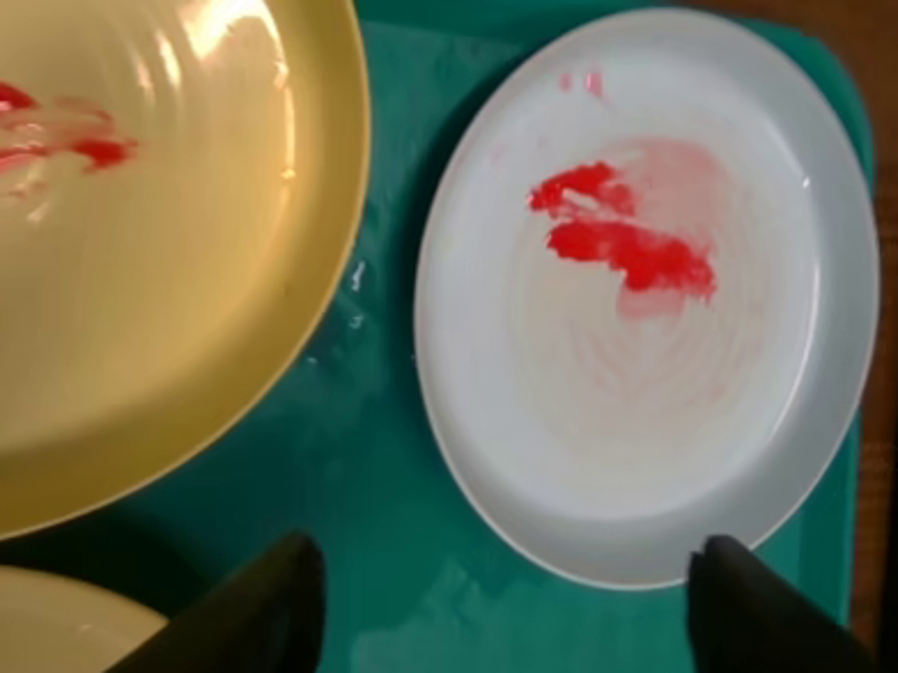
Which half of the photo, left or right, would you crop off to get rid of the part of the pale plate at [644, 292]?
a: left b: right
b
Sorting detections by x descending, would the yellow-green plate at [24, 212] come before or after an object sitting exactly at the image centre?
a: before b: after
b
In a selfie-style mirrored version of this photo, is the pale plate at [644, 292] on the right side?
a: no b: yes
a
